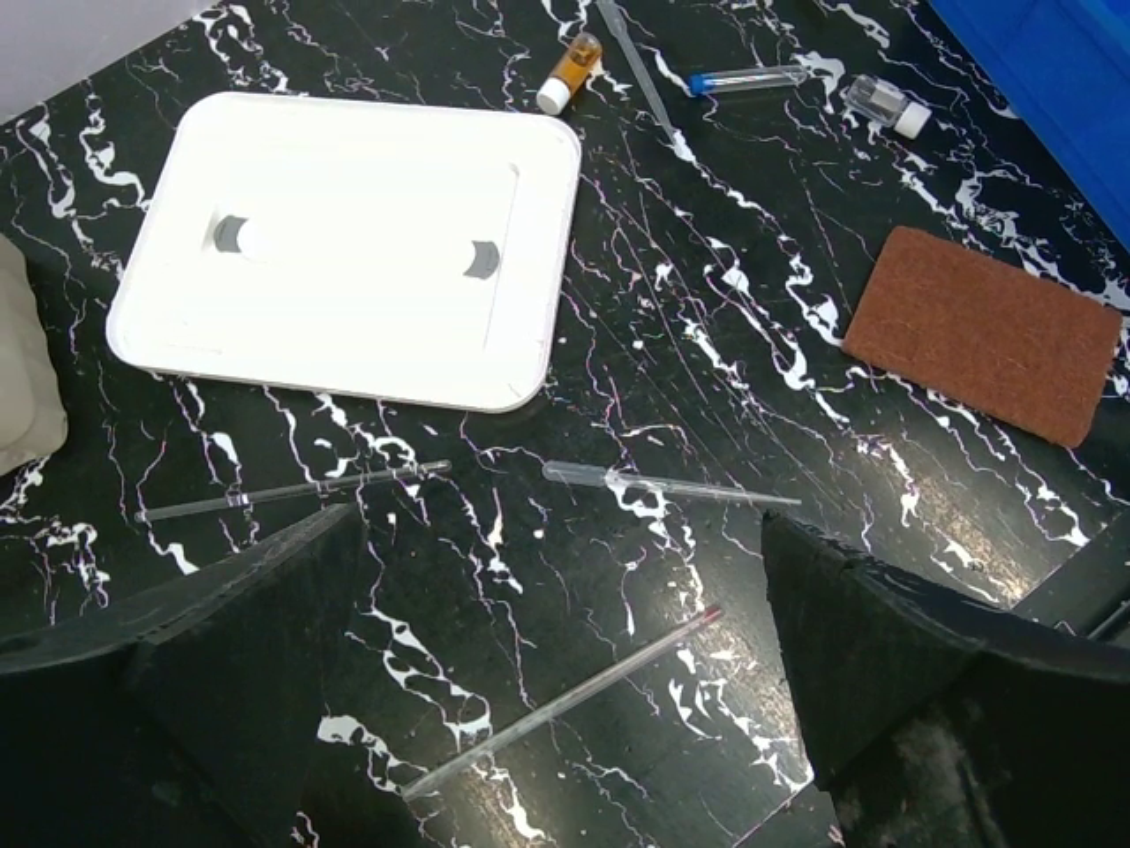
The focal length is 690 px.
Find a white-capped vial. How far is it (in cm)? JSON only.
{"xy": [873, 98], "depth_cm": 47.2}
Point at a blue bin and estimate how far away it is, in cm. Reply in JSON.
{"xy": [1056, 53], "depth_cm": 43.3}
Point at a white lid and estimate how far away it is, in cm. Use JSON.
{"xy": [555, 96], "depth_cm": 48.5}
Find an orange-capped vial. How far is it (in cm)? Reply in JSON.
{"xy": [583, 53], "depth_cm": 50.3}
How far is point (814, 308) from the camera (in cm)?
44.5
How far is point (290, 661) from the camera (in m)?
0.110
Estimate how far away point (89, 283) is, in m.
0.481
